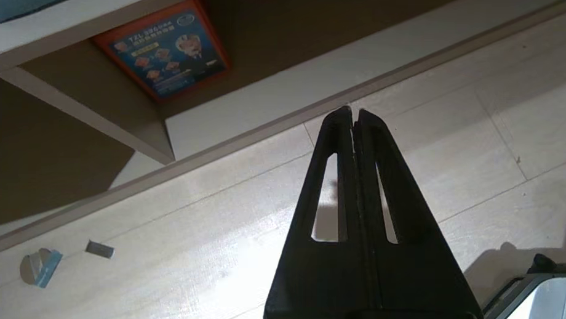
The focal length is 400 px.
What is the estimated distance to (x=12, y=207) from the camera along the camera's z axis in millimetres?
657

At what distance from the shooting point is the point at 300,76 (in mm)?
649

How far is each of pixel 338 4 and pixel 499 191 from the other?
418 mm

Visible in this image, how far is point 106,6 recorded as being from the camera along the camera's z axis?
12.23 inches

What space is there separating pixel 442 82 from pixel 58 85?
592mm

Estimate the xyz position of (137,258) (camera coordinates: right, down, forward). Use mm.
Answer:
(-237, 162, 691)

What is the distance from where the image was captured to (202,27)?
0.540 meters

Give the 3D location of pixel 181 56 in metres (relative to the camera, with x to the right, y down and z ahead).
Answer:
(-0.143, -0.147, 0.577)

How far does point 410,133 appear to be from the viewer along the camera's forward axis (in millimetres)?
687

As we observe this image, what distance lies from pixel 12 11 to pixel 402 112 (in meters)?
0.567

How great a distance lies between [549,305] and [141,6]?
464mm

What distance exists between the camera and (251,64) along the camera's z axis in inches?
26.04

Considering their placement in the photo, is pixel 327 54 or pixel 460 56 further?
pixel 460 56

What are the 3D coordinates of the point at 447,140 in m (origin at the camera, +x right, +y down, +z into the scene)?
(0.289, -0.034, 0.677)

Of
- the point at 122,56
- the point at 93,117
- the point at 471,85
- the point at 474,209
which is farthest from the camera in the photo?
the point at 471,85

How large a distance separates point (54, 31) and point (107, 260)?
48.1cm

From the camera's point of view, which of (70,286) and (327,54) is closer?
(327,54)

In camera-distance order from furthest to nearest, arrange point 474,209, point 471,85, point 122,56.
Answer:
point 471,85
point 474,209
point 122,56

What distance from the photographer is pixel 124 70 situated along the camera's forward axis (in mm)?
557

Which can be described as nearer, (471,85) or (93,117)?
(93,117)

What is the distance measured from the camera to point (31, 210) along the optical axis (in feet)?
2.144

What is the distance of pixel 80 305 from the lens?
68.5 cm

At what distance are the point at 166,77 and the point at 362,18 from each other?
33.1 centimetres
